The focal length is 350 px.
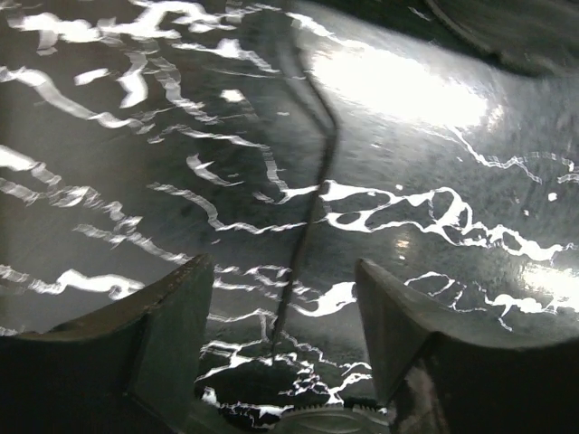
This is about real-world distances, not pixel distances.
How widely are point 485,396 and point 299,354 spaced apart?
16.5cm

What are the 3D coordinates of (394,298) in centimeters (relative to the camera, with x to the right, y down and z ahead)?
(2.9, 2.2, 9.8)

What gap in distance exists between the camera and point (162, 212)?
0.186 m

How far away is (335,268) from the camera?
0.196 metres

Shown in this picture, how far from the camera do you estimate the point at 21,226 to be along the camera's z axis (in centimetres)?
18.7

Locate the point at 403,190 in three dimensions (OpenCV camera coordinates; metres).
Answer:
(0.059, -0.016, 0.185)

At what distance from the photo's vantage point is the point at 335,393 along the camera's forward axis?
0.219 meters

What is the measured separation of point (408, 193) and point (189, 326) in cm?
12.8

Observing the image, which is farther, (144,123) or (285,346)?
(285,346)

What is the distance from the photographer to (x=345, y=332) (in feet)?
0.680

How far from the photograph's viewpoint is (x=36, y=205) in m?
0.184

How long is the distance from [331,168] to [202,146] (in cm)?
6.6

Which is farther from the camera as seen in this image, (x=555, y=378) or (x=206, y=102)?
(x=206, y=102)

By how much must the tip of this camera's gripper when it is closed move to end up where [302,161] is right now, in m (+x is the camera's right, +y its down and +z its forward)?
(0.008, -0.049, 0.031)

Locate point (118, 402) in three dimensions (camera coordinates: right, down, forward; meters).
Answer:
(-0.034, 0.036, 0.069)

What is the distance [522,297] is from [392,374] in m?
0.150

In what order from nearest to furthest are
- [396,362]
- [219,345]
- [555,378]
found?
[555,378] < [396,362] < [219,345]

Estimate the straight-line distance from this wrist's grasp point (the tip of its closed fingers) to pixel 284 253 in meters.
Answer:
0.044

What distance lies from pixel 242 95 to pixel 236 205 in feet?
0.182

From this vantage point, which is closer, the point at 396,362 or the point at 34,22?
the point at 396,362

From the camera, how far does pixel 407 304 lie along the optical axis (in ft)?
0.309

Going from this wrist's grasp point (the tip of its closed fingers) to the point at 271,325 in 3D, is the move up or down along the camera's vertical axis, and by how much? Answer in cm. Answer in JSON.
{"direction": "down", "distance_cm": 4.2}

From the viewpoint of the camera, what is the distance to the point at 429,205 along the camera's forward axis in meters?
0.188

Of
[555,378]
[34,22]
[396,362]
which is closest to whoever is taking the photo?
[555,378]

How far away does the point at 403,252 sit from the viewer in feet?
0.638

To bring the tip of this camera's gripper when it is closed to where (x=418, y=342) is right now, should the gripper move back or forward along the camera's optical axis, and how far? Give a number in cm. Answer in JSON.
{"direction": "back", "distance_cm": 7.0}

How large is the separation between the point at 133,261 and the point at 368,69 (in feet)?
0.520
